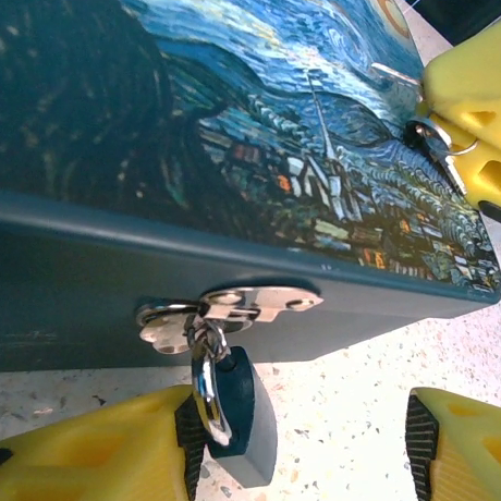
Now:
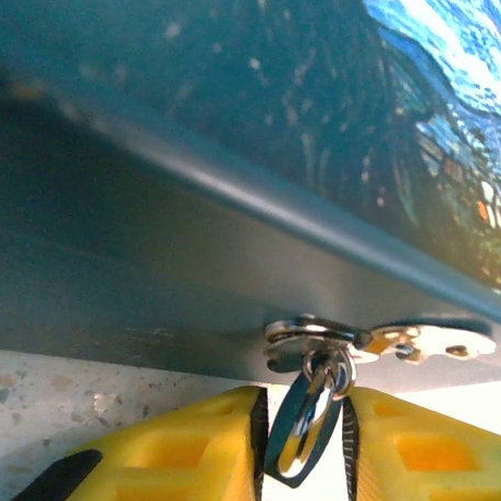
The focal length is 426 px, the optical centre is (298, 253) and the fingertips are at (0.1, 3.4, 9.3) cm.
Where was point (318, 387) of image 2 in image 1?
[199, 357]
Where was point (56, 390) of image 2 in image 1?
out of view
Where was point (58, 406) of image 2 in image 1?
out of view
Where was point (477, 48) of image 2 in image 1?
[305, 34]
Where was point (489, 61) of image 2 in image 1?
[322, 43]
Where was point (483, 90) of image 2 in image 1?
[306, 73]
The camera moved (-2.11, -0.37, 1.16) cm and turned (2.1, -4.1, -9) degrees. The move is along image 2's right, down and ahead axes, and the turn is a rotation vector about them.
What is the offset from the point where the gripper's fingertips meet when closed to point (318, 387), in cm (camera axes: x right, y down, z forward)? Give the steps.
Match in image 1: (199, 357)
Lens distortion: small
Without the rotation = (199, 357) rotated by (-2.1, 4.1, 9) degrees = (214, 358)
Disparity in x = 214 - 318 = -104 px
Pixels from centre = 214 - 298 = -84 px
Depth = (focal length × move right - pixels from centre × move ahead) / disparity = (426 × (-2.11) - (-84) × 1.16) / (-104) = (-898.86 - (-97.44)) / (-104) = -801.42 / (-104) = 7.7 cm
Right of the camera = (x - centre x) × depth / focal length = (318 - 298) × 7.7 / 426 = 0.4 cm
Down from the camera = (y - centre y) × depth / focal length = (387 - 253) × 7.7 / 426 = 2.4 cm
From the fingertips = (right, down, depth) - fingertips = (0.4, 2.4, 7.7) - (0.1, 3.4, 9.3) = (0.3, -1.0, -1.6) cm
Between the fingers? maybe
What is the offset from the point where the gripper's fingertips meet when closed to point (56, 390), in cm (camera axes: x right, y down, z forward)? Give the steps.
Match in image 1: out of view, so can't triangulate
Estimated depth ≈ 8.0 cm
Right of the camera = (x - centre x) × depth / focal length = (56 - 298) × 8.0 / 426 = -4.5 cm
Down from the camera = (y - centre y) × depth / focal length = (390 - 253) × 8.0 / 426 = 2.6 cm
From the fingertips = (right, down, depth) - fingertips = (-4.5, 2.6, 8.0) - (0.1, 3.4, 9.3) = (-4.6, -0.8, -1.3) cm
Between the fingers? maybe
